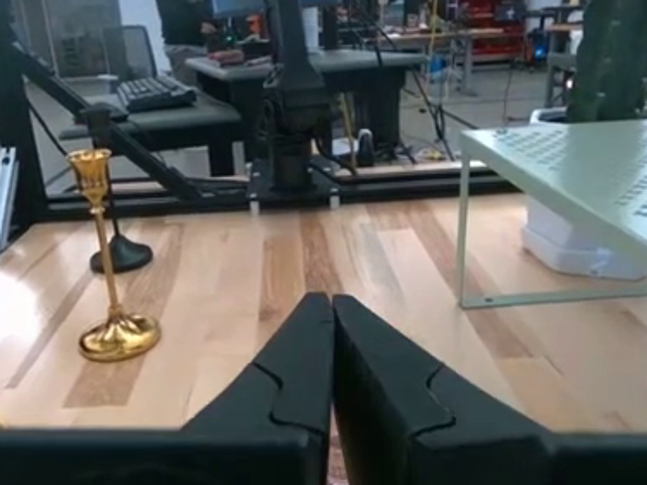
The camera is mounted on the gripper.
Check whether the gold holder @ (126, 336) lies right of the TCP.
No
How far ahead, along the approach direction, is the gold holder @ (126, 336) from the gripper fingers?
29.7 cm
